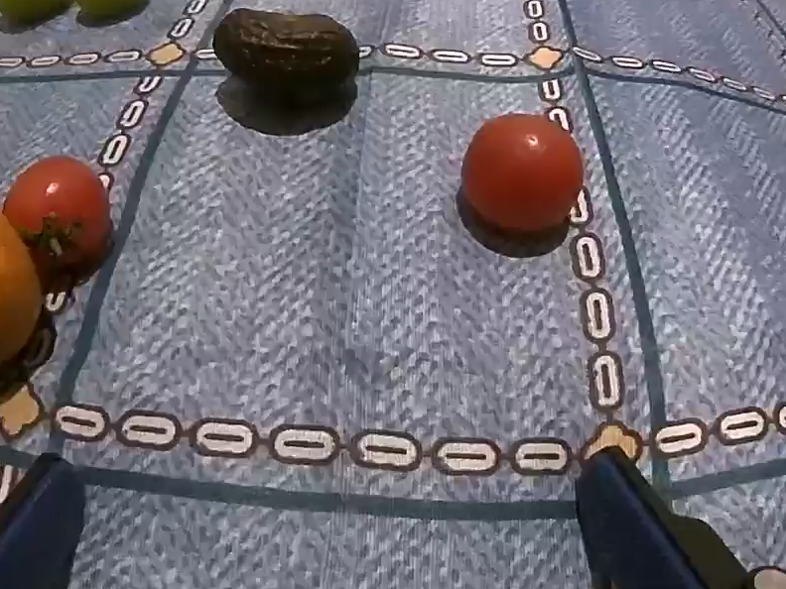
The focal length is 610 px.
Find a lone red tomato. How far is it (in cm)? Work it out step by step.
Position in the image: (523, 171)
Endpoints: (520, 241), (524, 113)
Apparent size = √((524 - 520)² + (241 - 113)²) = 128 px
Real size ≈ 3.0 cm
Depth = focal length × real size / apparent size = 610 × 3.0 / 128 = 14.3 cm
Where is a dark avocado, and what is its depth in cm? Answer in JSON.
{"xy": [287, 53], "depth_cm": 15.3}
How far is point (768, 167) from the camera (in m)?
0.153
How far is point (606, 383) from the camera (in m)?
0.119
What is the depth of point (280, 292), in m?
0.136
